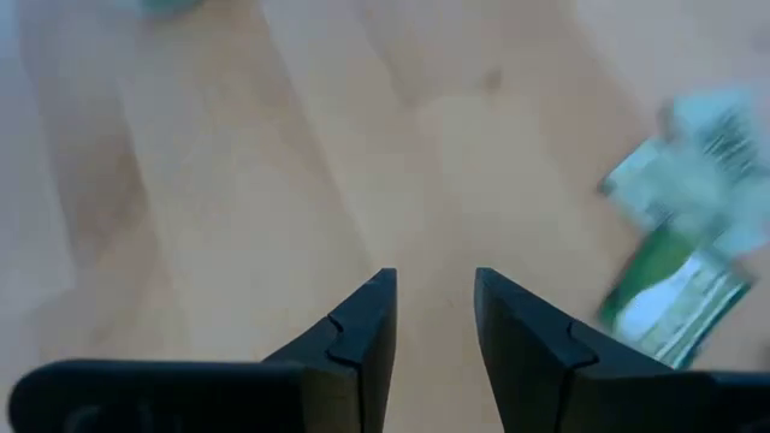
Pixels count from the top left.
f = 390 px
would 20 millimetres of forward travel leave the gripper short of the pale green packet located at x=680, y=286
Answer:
Yes
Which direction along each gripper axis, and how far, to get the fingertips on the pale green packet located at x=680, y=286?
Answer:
Right: 10.7 centimetres, down: 2.3 centimetres, forward: 4.0 centimetres
